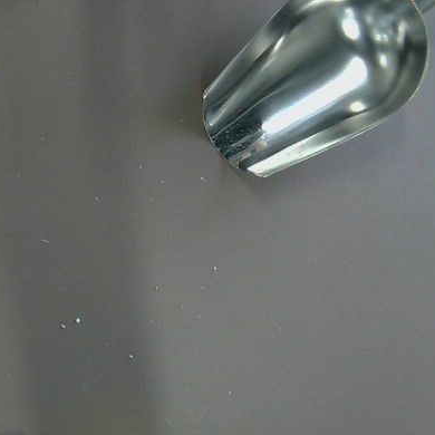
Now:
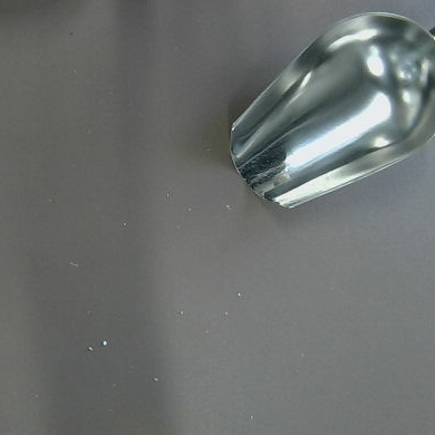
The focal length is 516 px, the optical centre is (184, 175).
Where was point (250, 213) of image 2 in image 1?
[225, 184]
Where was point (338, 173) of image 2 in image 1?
[314, 140]
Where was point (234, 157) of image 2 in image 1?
[207, 126]
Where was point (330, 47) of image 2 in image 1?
[304, 9]
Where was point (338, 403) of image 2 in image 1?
[317, 376]
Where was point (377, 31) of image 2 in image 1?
out of view
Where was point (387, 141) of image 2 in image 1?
[364, 105]
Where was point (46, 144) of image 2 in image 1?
[13, 117]
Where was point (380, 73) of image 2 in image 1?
[356, 36]
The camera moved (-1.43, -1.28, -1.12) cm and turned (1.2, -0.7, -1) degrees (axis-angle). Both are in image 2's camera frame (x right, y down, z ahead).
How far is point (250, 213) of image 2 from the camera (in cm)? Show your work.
Match in image 1: (225, 184)
Lens distortion: small
With the camera's turn undone = (225, 184) rotated by (-1.2, 0.7, 1) degrees = (231, 196)
Parallax in x = 231 - 250 = -19 px
Pixels from centre = 231 - 184 = 47 px
Depth = (focal length * move right - pixels from centre * move ahead) / parallax = (516 * (-1.43) - 47 * (-1.12)) / (-19) = (-737.88 - (-52.64)) / (-19) = -685.24 / (-19) = 36.1 cm
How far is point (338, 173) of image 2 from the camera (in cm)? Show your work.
Match in image 1: (314, 140)
Lens distortion: small
With the camera's turn undone = (314, 140) rotated by (-1.2, 0.7, 1) degrees = (321, 153)
Parallax in y = 153 - 173 = -20 px
Pixels from centre = 153 - 175 = -22 px
Depth = (focal length * move down - pixels from centre * move ahead) / parallax = (516 * (-1.28) - (-22) * (-1.12)) / (-20) = (-660.48 - 24.64) / (-20) = -685.12 / (-20) = 34.3 cm
